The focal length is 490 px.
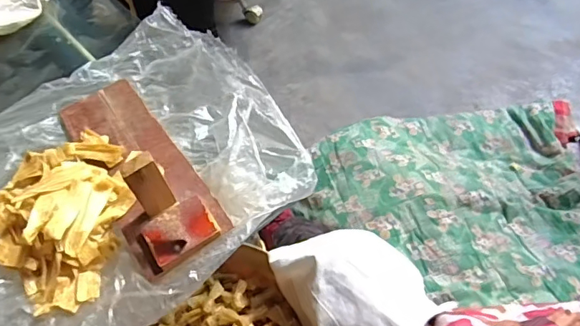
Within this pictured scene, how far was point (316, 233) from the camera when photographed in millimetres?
899

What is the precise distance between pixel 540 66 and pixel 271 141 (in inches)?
38.97

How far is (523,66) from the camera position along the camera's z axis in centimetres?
134.6

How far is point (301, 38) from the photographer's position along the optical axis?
1.52m

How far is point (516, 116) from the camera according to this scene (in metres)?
1.23

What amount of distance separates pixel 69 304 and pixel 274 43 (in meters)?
1.12

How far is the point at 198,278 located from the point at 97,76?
0.42 m

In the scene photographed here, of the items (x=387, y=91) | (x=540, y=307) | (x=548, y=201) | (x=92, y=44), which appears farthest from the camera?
(x=92, y=44)

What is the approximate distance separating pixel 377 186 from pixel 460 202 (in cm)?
16.6

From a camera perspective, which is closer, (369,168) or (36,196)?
(36,196)

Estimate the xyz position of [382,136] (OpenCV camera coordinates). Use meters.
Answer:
(0.218, -0.062, 1.169)

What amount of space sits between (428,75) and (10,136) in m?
1.02

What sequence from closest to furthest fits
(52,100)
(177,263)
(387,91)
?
1. (177,263)
2. (52,100)
3. (387,91)

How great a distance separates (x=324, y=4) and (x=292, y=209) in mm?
770

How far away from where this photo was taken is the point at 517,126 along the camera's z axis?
1.21 meters

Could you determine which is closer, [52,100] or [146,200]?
[146,200]

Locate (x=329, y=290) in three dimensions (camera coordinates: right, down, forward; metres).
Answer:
(0.048, 0.155, 0.599)

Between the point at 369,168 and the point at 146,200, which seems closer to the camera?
the point at 146,200

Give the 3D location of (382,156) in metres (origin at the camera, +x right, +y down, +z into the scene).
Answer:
(0.203, -0.015, 1.087)

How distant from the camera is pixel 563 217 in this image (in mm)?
959

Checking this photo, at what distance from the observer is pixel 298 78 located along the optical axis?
4.702 ft

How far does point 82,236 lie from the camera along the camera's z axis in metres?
0.60

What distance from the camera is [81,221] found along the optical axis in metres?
0.61
